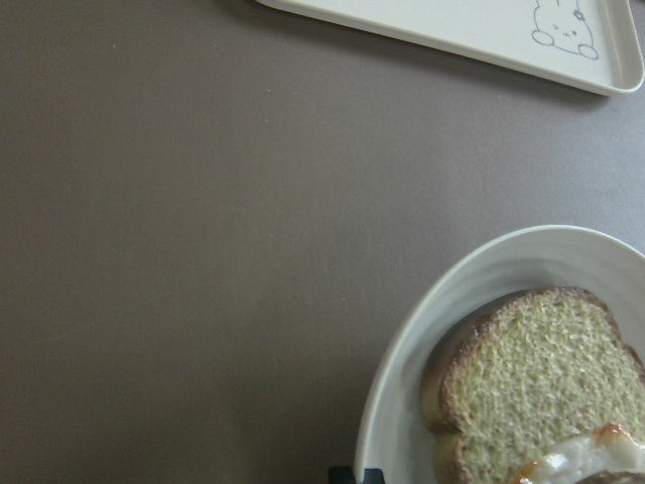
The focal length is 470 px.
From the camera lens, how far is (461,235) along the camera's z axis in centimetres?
26.1

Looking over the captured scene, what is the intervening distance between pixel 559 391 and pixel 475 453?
0.044 meters

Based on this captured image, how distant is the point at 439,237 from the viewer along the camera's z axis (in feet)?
0.840

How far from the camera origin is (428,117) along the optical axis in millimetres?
279

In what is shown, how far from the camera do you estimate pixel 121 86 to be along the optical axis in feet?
0.738

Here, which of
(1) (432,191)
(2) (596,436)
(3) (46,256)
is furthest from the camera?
(1) (432,191)

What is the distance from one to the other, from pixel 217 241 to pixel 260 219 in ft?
0.078

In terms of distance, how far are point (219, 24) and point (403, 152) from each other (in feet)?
0.401

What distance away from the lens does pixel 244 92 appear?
24.5 cm

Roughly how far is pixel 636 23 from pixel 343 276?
0.347 meters

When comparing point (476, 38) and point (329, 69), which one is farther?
point (476, 38)

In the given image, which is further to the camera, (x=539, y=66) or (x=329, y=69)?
(x=539, y=66)

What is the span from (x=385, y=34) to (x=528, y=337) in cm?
19.3

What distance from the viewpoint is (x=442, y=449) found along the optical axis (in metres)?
0.168

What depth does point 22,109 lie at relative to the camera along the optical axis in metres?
0.207

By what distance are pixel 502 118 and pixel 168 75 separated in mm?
201

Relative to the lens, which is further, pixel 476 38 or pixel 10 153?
pixel 476 38

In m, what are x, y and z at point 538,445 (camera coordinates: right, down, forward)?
(0.078, 0.072, 0.169)

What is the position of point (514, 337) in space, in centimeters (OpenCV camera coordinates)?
(7.3, 3.5, 17.8)

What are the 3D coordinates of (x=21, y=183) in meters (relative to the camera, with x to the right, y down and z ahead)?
(-0.128, -0.026, 0.198)

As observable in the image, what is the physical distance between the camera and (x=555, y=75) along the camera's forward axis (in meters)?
0.308

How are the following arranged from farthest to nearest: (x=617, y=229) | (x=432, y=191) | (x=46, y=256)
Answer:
1. (x=617, y=229)
2. (x=432, y=191)
3. (x=46, y=256)

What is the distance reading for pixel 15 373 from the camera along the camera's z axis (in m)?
0.177
